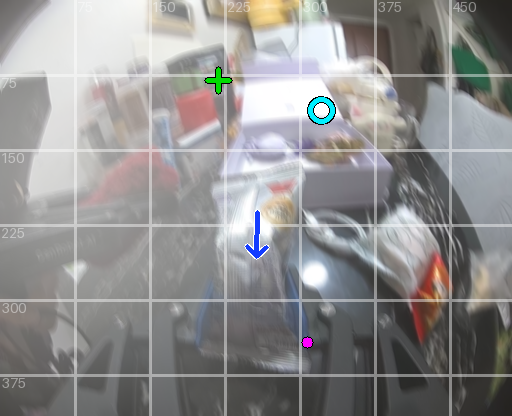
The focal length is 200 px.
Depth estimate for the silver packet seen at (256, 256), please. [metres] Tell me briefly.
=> About 0.090 meters.
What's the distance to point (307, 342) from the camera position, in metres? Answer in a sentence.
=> It's 0.062 meters away.
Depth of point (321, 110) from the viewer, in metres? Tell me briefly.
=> 0.369 meters, roughly.
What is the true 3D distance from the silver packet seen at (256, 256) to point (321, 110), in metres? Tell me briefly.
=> Straight line: 0.407 meters.
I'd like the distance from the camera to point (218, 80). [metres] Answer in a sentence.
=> The depth is 0.427 meters.
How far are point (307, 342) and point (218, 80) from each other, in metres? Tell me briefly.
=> Roughly 0.563 meters in a straight line.
